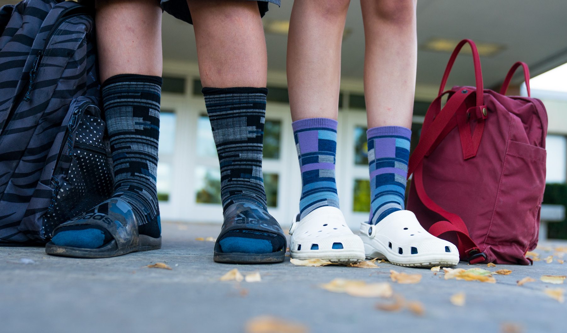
Quick question, how long is the red backpack near (482, 169)? Round it.
Answer:
Roughly 44 centimetres.
Edge to edge, how wide is the dark patterned sock near (128, 156)? Round it.
Answer:
Roughly 9 centimetres.
the red backpack near (482, 169), width
Round it.
Answer:
Roughly 27 centimetres.
The red backpack near (482, 169) and the blue and purple striped sock near (316, 162): distance? Round it.
Answer:
Roughly 35 centimetres.
To grasp the white croc clog near (406, 242), what opening width is needed? Round it.
Answer:
Roughly 9 centimetres.
